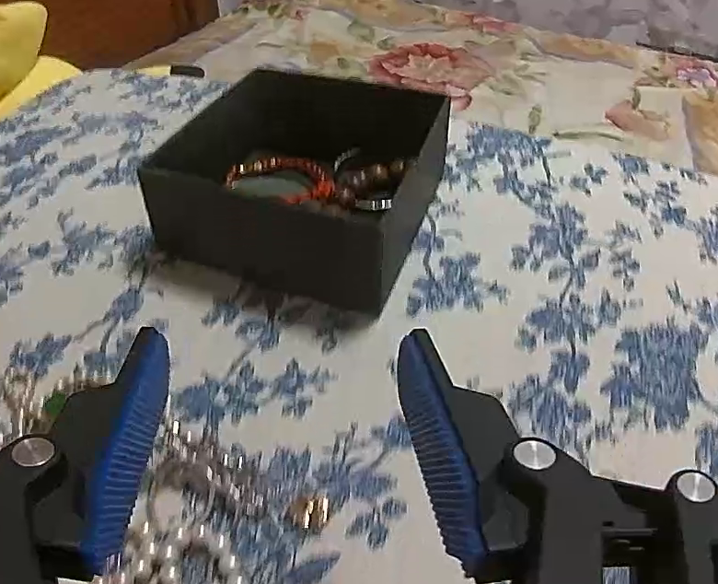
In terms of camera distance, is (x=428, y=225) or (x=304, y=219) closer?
(x=304, y=219)

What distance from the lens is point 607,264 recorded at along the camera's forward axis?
289mm

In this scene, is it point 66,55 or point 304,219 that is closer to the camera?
point 304,219

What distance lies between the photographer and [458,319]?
0.266 metres

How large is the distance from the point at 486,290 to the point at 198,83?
1.045 feet

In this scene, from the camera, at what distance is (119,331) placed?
258 millimetres

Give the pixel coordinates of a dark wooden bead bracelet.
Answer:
(373, 181)

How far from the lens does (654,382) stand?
0.768 feet

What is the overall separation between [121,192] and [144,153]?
5.0 cm

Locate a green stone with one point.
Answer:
(55, 406)

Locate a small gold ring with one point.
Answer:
(308,513)

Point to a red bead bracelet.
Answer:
(273,164)

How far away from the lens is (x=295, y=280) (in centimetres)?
26.7

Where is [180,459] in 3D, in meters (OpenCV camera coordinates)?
(-0.066, 0.066, 0.204)

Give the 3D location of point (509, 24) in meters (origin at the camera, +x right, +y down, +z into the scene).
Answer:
(0.391, -0.642, 1.260)

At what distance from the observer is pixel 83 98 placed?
1.463 feet

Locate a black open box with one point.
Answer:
(276, 241)

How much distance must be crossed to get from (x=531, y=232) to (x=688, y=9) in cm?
193.9

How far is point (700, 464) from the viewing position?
0.663 feet

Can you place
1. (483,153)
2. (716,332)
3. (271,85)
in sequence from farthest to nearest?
(483,153), (271,85), (716,332)

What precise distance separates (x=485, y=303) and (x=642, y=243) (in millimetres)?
111

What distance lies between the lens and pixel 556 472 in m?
0.079
